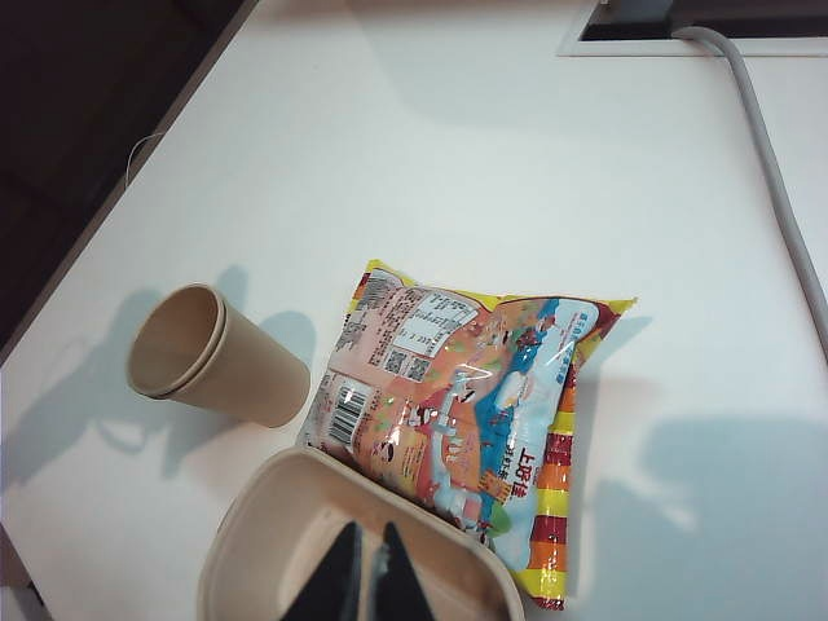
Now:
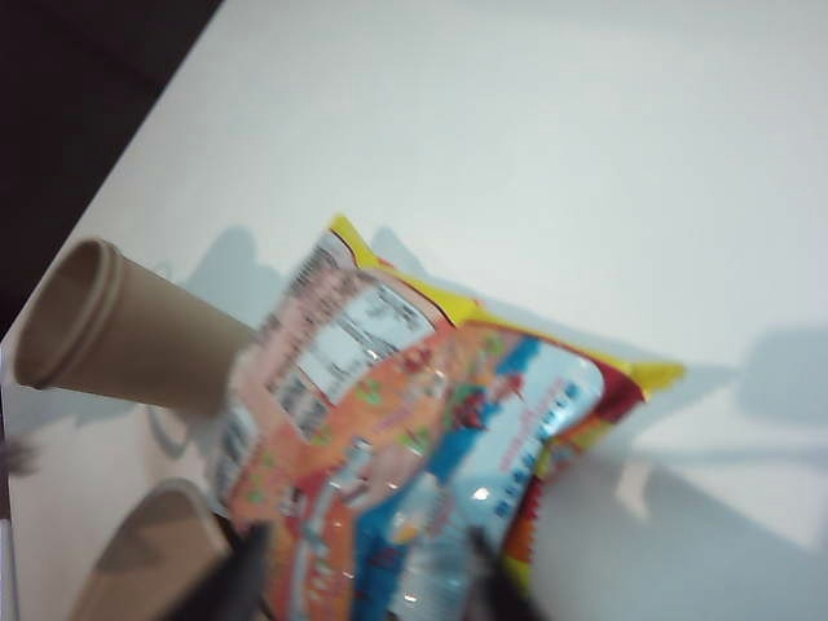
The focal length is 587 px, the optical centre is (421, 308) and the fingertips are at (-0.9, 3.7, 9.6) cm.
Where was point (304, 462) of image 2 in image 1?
[422, 392]
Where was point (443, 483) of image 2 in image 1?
[524, 373]
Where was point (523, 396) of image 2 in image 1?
[557, 324]
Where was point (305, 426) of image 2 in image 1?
[413, 374]
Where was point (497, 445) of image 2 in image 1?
[550, 349]
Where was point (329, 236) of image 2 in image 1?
[378, 271]
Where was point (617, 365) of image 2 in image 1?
[602, 302]
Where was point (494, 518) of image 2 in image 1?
[556, 384]
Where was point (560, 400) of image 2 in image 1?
[579, 321]
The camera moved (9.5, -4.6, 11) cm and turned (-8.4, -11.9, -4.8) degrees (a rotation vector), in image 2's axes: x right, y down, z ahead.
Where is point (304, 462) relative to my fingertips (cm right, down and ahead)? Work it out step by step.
In image 1: (422, 392)
Lens distortion: small
Without the rotation = (422, 392) rotated by (8.4, 11.9, 4.8) degrees = (542, 311)
Parallax in x = 542 - 304 = 238 px
Pixels from centre = 542 - 421 = 121 px
Depth = (focal length * move right - pixels from centre * move ahead) / parallax = (587 * 9.5 - 121 * 11) / 238 = (5576.5 - 1331) / 238 = 4245.5 / 238 = 17.8 cm
Right of the camera = (x - centre x) * depth / focal length = (304 - 421) * 17.8 / 587 = -3.5 cm
Down from the camera = (y - centre y) * depth / focal length = (462 - 308) * 17.8 / 587 = 4.7 cm
Offset = (right, down, depth) - fingertips = (-3.5, 4.7, 17.8) - (-0.9, 3.7, 9.6) = (-2.6, 1.0, 8.2) cm
Between the fingers? no
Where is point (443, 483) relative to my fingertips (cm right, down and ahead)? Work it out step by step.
In image 1: (524, 373)
Lens distortion: small
Without the rotation = (524, 373) rotated by (8.4, 11.9, 4.8) degrees = (653, 302)
Parallax in x = 653 - 443 = 210 px
Pixels from centre = 653 - 421 = 232 px
Depth = (focal length * move right - pixels from centre * move ahead) / parallax = (587 * 9.5 - 232 * 11) / 210 = (5576.5 - 2552) / 210 = 3024.5 / 210 = 14.4 cm
Right of the camera = (x - centre x) * depth / focal length = (443 - 421) * 14.4 / 587 = 0.5 cm
Down from the camera = (y - centre y) * depth / focal length = (483 - 308) * 14.4 / 587 = 4.3 cm
Offset = (right, down, depth) - fingertips = (0.5, 4.3, 14.4) - (-0.9, 3.7, 9.6) = (1.4, 0.6, 4.8) cm
Between the fingers? no
